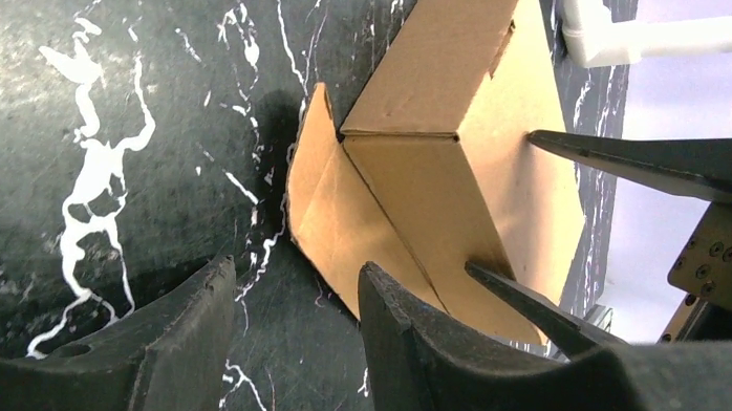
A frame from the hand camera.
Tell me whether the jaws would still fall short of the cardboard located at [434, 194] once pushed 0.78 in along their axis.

Yes.

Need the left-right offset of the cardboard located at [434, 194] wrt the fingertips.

Right: 2.2 in.

